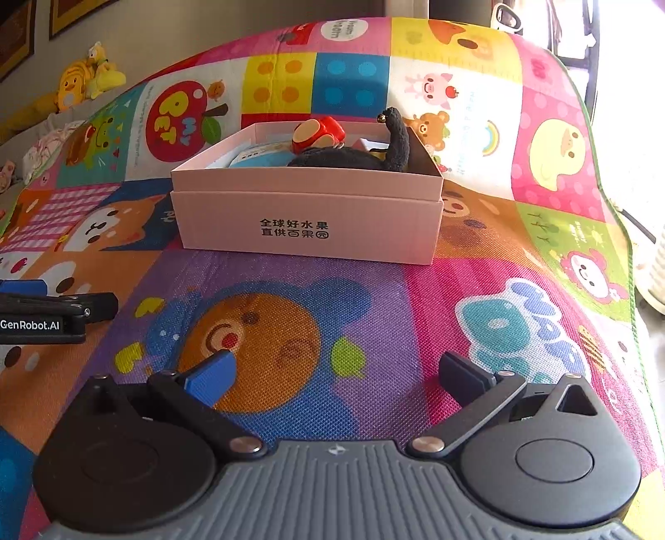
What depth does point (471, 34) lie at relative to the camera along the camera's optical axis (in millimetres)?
327

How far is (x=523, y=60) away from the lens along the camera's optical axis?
1.039ft

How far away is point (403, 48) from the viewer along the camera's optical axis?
1.100 feet

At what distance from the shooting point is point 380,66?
0.34 m

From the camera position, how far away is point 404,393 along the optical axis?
0.14 metres

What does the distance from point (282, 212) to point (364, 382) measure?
0.409 feet

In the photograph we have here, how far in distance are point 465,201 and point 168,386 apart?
338 mm

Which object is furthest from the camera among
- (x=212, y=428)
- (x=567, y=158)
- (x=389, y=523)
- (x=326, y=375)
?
(x=567, y=158)

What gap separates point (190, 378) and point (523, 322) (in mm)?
186

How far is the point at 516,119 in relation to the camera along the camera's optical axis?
1.155 ft

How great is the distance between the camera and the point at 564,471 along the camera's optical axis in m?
0.04

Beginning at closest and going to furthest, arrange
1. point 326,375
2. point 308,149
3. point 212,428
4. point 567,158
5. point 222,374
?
point 212,428 < point 222,374 < point 326,375 < point 308,149 < point 567,158

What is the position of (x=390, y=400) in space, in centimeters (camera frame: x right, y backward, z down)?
(2.5, -13.8, 5.7)

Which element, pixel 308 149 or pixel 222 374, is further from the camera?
pixel 308 149

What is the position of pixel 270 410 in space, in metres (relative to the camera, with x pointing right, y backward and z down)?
(-0.031, -0.133, 0.061)

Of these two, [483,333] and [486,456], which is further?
[483,333]

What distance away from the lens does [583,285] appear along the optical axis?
0.30m

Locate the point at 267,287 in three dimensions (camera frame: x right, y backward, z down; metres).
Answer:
(-0.047, -0.202, 0.005)

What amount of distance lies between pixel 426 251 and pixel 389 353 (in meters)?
0.09

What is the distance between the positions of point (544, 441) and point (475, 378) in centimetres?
4.8

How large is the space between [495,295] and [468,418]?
0.15 metres

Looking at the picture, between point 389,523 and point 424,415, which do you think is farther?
point 424,415

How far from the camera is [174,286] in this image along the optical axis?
200mm
